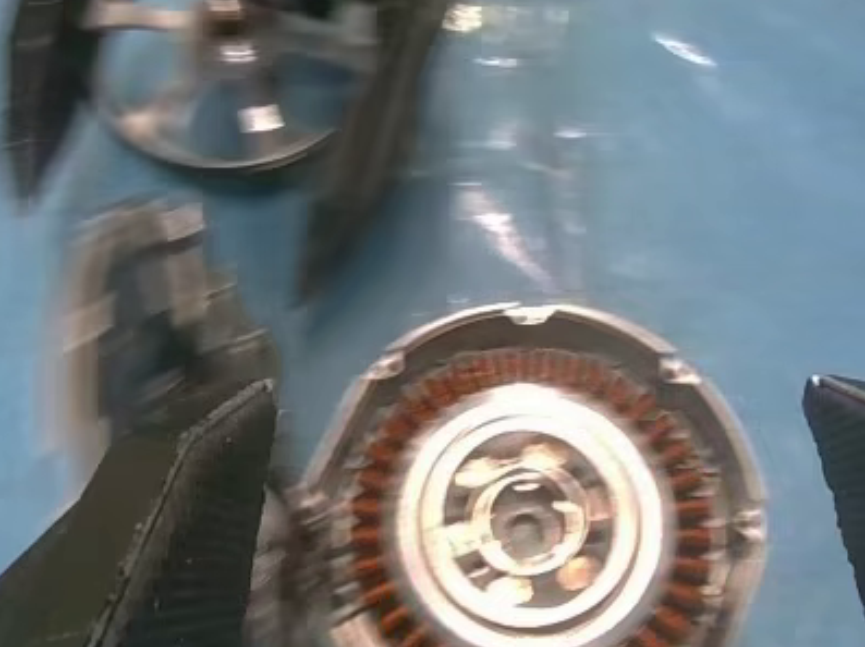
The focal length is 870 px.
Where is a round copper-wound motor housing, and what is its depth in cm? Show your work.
Location: (537, 489)
Opposite edges: (321, 538), (763, 538)
Size in the image = 763 - 321 = 442 px
Actual size ≈ 9.1 cm
Distance from the camera = focal length × actual size / size in the image = 870 × 9.1 / 442 = 17.9 cm
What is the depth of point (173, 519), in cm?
7.2
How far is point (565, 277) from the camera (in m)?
0.251
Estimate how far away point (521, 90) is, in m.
0.275
